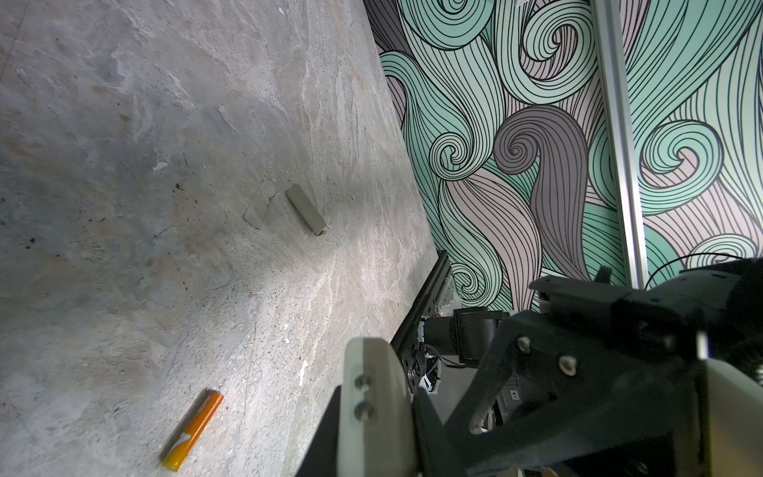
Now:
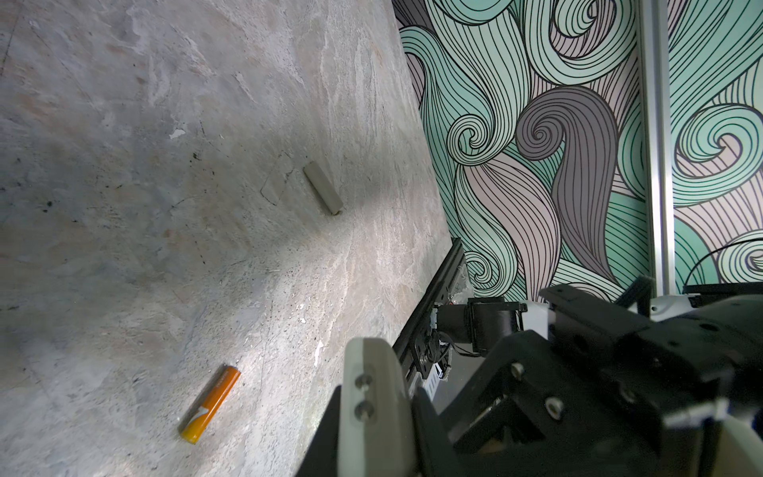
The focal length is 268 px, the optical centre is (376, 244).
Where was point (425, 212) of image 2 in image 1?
[410, 227]
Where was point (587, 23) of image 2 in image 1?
[552, 48]
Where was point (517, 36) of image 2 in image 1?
[489, 60]
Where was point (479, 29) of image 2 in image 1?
[455, 53]
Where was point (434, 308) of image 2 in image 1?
[421, 321]
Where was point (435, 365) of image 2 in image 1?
[424, 378]
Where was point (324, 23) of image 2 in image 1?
[305, 53]
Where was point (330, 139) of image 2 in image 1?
[313, 162]
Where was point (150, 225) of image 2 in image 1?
[133, 255]
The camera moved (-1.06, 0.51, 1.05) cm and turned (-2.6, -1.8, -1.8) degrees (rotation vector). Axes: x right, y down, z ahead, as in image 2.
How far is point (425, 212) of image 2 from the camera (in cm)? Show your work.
Match in image 1: (410, 227)
Lens distortion: small
With the camera's turn undone = (410, 227) rotated by (2.6, 1.8, 1.8) degrees = (419, 216)
Disparity in x = 419 - 425 = -6 px, too small to triangulate
Estimated depth ≈ 55.7 cm
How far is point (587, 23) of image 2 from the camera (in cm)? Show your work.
Match in image 1: (552, 48)
Lens distortion: small, but non-square pixels can throw off triangulation
Estimated depth ≈ 50.0 cm
